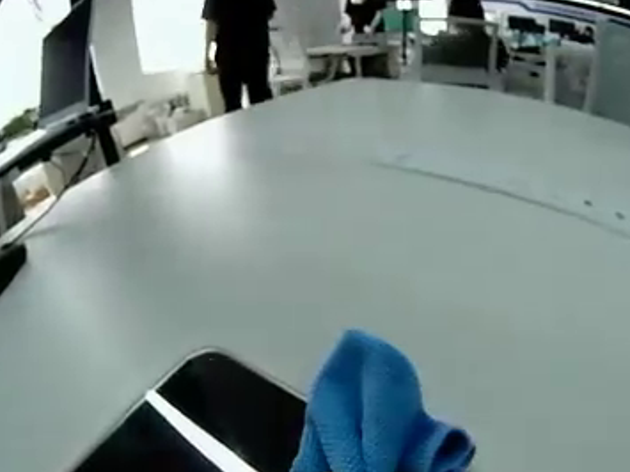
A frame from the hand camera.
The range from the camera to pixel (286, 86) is 330 cm.
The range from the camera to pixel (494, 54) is 158 cm.
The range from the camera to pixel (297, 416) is 14 cm.
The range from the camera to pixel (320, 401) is 12 cm.
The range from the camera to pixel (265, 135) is 55 cm.
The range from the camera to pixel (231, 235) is 29 cm.
